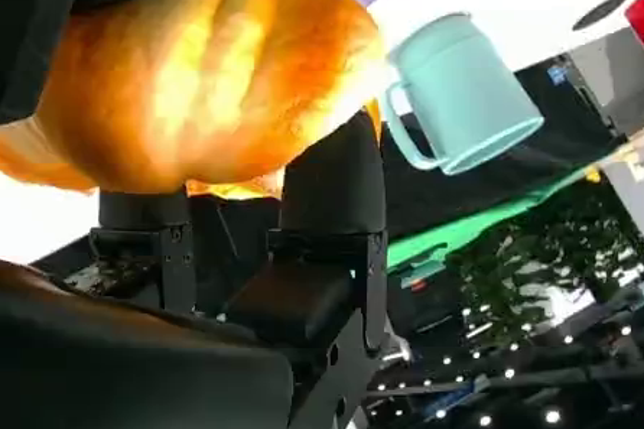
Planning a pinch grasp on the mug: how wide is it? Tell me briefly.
About 0.091 m, judging by the image.
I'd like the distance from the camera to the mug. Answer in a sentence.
I'd estimate 0.381 m.
